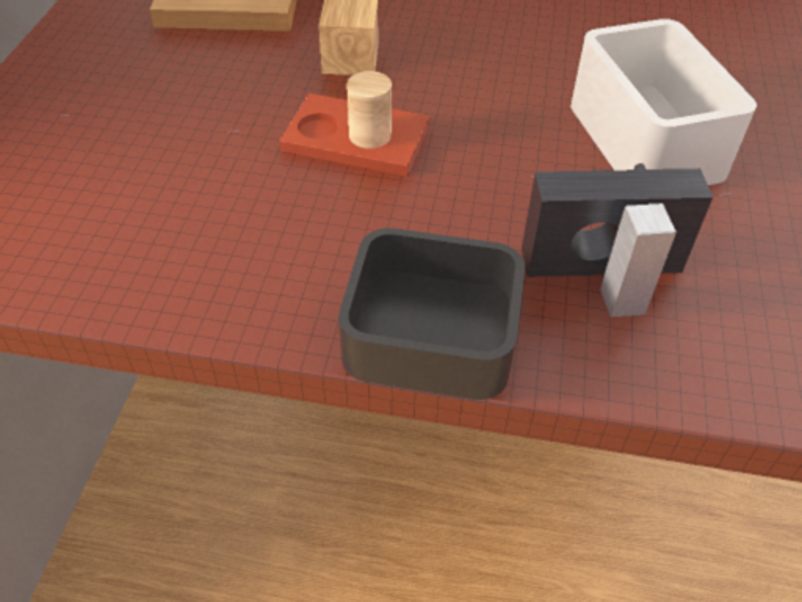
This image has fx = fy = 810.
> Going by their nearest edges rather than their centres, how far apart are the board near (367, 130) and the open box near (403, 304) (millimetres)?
85
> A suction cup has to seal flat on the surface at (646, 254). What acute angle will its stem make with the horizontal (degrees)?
0
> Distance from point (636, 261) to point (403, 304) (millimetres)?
128
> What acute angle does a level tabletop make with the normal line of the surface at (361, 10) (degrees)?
90
